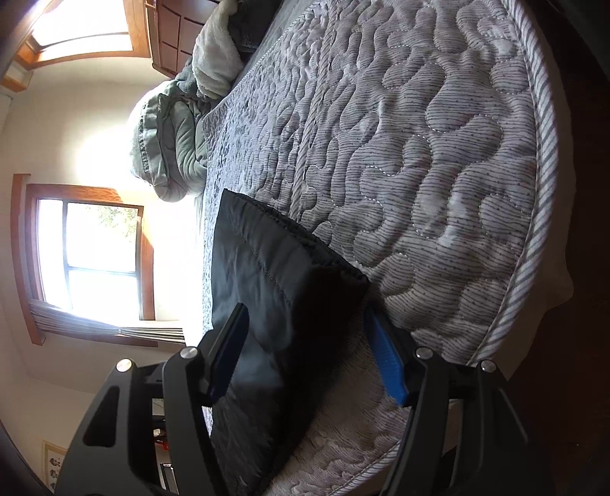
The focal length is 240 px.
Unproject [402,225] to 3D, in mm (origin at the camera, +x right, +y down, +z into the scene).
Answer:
(42, -11, 97)

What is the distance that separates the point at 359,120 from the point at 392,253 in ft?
0.264

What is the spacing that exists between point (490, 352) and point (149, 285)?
2.545 meters

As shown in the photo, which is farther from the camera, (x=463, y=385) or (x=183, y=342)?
(x=183, y=342)

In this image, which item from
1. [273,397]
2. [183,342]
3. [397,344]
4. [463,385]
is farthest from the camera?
[183,342]

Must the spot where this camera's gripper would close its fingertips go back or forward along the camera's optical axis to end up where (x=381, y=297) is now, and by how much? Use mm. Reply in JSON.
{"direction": "back", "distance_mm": 23}

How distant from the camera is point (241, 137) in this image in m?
0.331

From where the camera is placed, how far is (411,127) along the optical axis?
0.299 feet

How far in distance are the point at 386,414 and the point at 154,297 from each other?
99.75 inches

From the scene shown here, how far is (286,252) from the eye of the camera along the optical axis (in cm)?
12.9

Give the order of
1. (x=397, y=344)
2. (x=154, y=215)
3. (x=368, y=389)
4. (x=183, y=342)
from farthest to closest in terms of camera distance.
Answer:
1. (x=183, y=342)
2. (x=154, y=215)
3. (x=368, y=389)
4. (x=397, y=344)

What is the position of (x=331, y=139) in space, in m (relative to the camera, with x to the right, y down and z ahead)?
(0.017, -0.074, 0.144)

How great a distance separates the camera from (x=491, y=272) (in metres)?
0.066

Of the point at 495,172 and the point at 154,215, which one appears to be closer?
the point at 495,172

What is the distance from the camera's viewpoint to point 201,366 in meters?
0.072

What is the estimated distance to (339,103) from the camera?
0.446 ft

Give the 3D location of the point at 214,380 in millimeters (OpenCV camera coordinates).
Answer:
(-32, 46, 69)

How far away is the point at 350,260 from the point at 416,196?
0.166 ft

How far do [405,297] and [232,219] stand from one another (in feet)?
0.571

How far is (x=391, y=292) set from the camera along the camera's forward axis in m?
0.101

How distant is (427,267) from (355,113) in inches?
3.87

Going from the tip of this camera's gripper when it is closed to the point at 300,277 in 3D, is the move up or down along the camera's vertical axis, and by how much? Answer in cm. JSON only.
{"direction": "up", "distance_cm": 2.4}

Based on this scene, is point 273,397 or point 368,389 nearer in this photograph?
point 368,389

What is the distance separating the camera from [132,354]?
1.978 metres

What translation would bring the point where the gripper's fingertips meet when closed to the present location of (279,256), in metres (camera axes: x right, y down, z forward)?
(-0.016, -0.033, 0.004)

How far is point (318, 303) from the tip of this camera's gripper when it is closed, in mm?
23

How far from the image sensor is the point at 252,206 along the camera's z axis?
0.188m
